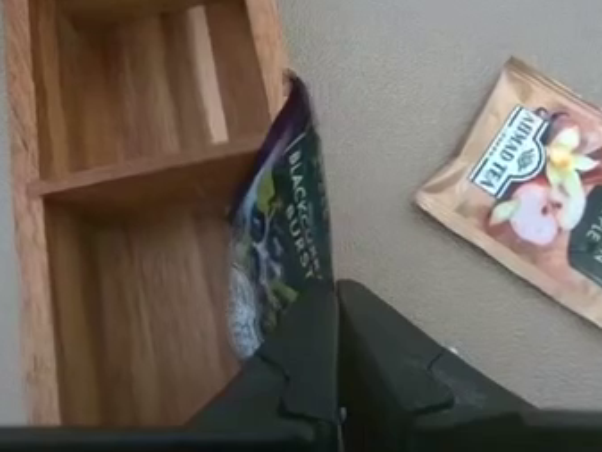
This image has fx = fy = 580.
[INFO] camera depth of the wooden tray at x=136, y=95: 197mm
[INFO] direct distance the wooden tray at x=136, y=95–the point at x=224, y=247: 63mm
[INFO] the point at x=109, y=208 distance from the dark tea sachet at x=281, y=222: 65mm
[INFO] estimated depth of the dark tea sachet at x=281, y=222: 125mm
[INFO] the point at x=588, y=183 depth estimate: 189mm
